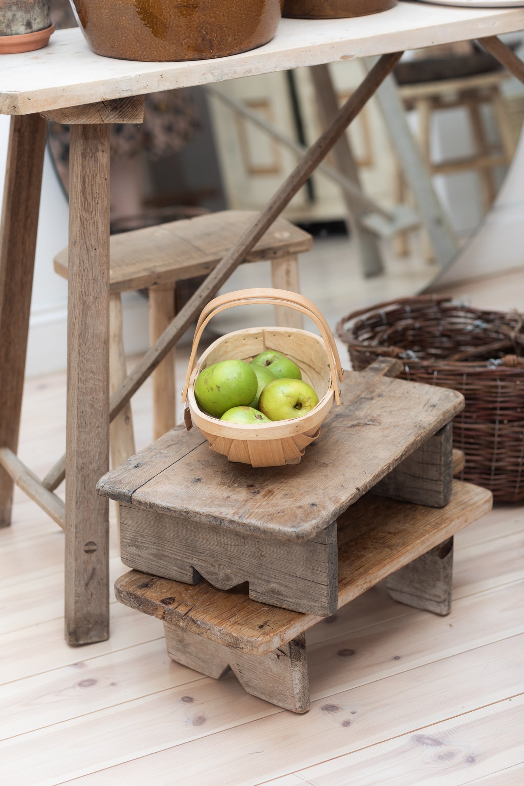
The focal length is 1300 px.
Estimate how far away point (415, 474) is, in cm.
182.7
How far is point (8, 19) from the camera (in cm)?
169.1
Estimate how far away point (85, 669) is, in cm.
182.7
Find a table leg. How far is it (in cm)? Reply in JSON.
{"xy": [89, 383], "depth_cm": 177.1}
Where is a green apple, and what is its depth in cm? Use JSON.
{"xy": [225, 387], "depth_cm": 164.0}
